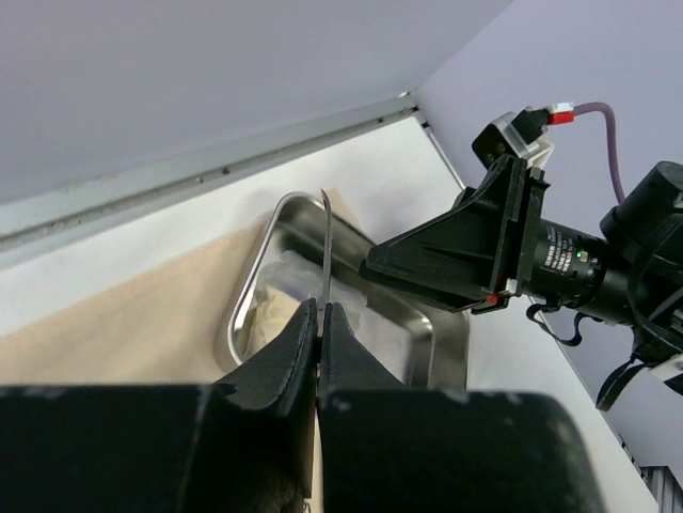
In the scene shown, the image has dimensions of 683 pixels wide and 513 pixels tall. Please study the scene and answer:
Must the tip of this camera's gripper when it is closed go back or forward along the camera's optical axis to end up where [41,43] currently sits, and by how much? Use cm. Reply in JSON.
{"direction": "forward", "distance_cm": 2.8}

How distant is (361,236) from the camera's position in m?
0.396

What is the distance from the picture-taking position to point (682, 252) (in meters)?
0.227

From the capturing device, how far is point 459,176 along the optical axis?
26.69 inches

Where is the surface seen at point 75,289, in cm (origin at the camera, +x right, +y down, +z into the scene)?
(-16.9, 1.8, 26.6)

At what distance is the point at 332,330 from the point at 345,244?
0.286m

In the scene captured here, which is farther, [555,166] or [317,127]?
[555,166]

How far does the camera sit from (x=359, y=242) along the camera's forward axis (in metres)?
0.395

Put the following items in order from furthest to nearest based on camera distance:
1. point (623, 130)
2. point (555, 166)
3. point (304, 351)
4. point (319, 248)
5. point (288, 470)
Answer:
point (555, 166) > point (623, 130) > point (319, 248) > point (304, 351) > point (288, 470)

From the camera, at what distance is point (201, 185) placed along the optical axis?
372 mm

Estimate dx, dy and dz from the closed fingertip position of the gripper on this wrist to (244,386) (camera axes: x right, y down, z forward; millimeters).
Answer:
(-12, 5, -74)

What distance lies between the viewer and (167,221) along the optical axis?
324mm

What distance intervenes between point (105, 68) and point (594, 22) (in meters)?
0.543

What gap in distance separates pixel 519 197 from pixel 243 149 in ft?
0.870

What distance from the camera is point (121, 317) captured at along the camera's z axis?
27.3 centimetres

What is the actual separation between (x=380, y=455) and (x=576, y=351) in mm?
764

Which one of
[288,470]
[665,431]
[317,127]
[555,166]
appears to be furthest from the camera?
[665,431]

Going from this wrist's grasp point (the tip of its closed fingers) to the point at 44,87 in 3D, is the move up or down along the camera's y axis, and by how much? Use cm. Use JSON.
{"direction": "up", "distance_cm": 10.1}

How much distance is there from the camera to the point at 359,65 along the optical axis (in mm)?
419

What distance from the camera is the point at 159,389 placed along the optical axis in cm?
3.3

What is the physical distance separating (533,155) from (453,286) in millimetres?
129

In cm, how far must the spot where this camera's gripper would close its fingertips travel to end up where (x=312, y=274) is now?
23.3

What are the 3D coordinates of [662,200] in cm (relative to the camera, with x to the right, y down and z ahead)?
(17.9, -3.4, 23.0)

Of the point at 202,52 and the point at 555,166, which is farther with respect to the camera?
the point at 555,166

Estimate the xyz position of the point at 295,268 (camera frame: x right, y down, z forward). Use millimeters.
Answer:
(-39, 7, 373)

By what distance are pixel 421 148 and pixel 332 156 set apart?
17.8 centimetres

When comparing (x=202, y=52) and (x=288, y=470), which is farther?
(x=202, y=52)
